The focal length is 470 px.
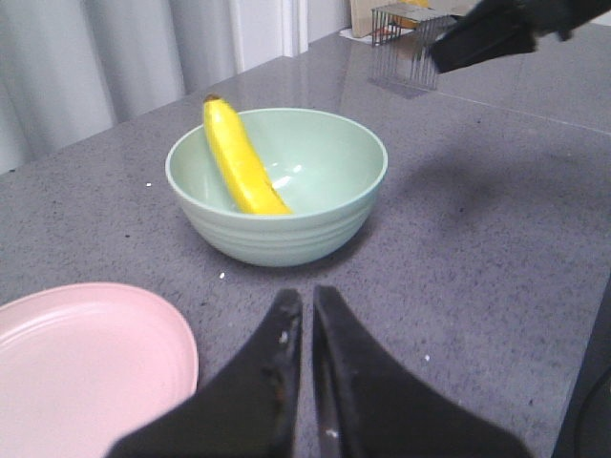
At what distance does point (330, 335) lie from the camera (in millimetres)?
87

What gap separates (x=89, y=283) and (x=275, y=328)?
343 millimetres

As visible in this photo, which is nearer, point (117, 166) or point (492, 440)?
point (492, 440)

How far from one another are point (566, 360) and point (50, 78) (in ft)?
2.146

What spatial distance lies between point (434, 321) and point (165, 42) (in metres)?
0.578

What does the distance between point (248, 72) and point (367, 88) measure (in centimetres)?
21.9

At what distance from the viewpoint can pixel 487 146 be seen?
0.634 meters

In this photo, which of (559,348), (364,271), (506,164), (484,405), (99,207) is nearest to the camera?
(484,405)

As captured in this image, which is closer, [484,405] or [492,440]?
[492,440]

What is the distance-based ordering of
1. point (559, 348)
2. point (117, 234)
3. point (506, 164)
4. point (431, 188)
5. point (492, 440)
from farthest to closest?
point (506, 164), point (431, 188), point (117, 234), point (559, 348), point (492, 440)

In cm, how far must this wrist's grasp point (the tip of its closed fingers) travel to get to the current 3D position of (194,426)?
6.0

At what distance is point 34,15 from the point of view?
22.53 inches

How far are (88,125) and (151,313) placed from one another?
0.416 meters

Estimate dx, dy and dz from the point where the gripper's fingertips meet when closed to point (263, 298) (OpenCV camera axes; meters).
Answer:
(-0.037, 0.043, 0.289)

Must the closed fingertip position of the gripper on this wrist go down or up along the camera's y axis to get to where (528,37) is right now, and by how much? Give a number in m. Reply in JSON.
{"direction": "up", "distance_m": 0.154}

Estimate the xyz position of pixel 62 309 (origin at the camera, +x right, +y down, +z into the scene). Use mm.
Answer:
(-194, 79, 379)

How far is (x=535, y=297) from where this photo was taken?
0.411 meters

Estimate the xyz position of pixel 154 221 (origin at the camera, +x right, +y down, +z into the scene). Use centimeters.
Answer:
(-15.8, 1.2, 49.1)

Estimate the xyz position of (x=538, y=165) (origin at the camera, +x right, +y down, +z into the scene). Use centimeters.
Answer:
(29.1, -5.5, 59.2)

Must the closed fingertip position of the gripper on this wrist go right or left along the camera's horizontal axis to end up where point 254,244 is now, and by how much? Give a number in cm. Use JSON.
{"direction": "left", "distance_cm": 4.0}

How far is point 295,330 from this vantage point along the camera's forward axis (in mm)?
91

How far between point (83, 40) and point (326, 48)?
49.7 centimetres

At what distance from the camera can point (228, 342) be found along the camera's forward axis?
367 millimetres

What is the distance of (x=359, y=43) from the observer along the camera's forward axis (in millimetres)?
998

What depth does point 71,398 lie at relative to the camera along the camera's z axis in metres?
0.323

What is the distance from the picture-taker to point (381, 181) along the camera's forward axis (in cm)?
38.9

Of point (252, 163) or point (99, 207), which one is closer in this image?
point (252, 163)
